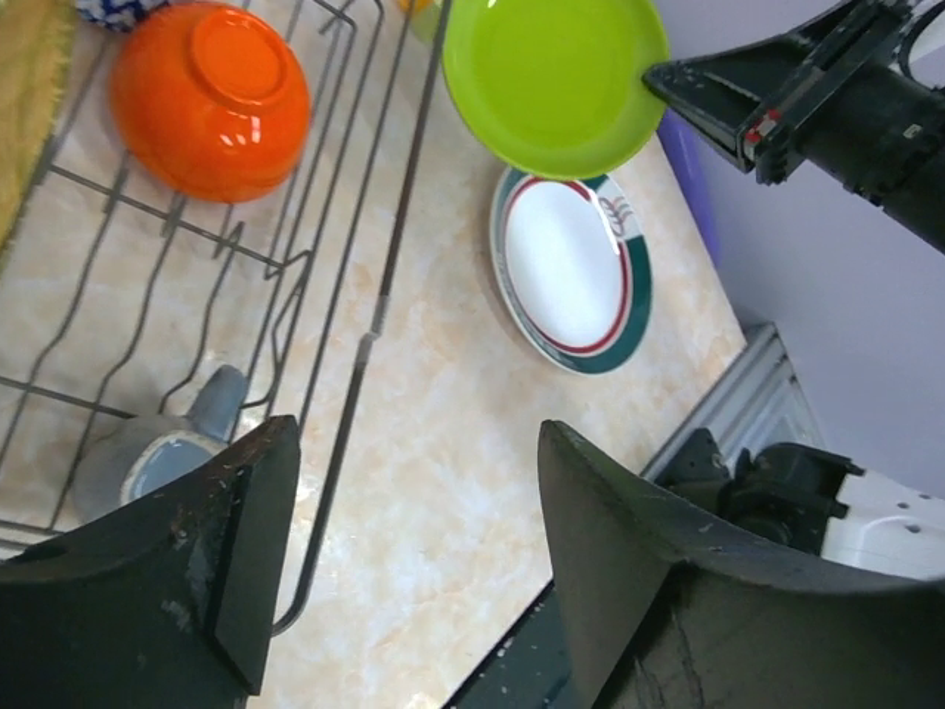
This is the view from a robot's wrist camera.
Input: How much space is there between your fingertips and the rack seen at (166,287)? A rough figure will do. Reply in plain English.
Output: Looks like 263 millimeters.
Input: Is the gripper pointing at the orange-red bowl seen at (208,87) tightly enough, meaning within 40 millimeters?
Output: Nope
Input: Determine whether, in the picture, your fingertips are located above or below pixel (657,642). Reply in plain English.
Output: The fingertips appear above pixel (657,642) in the picture.
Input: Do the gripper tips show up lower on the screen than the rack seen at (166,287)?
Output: Yep.
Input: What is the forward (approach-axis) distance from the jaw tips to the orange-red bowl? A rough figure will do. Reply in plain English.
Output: About 220 millimeters, forward only.
